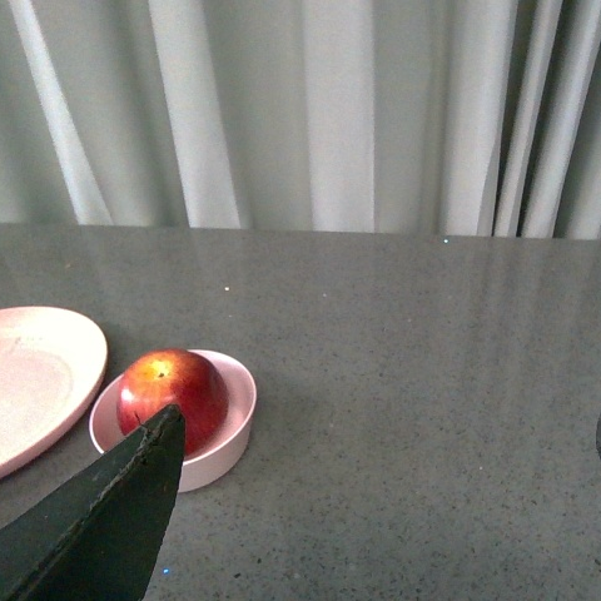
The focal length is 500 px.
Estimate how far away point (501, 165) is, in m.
0.654
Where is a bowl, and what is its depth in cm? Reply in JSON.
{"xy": [212, 462], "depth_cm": 34.8}
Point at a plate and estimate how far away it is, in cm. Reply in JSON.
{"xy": [25, 363], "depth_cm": 47.0}
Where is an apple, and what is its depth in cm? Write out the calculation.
Location: (167, 376)
Edge pixels: (120, 380), (225, 415)
Apparent span = sqrt((225 - 120)^2 + (415 - 380)^2) = 111 px
True span: about 7.8 cm
Depth = focal length * true span / apparent span = 500 * 7.8 / 111 = 35.1 cm
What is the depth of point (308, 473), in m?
0.370
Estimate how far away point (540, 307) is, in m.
0.560
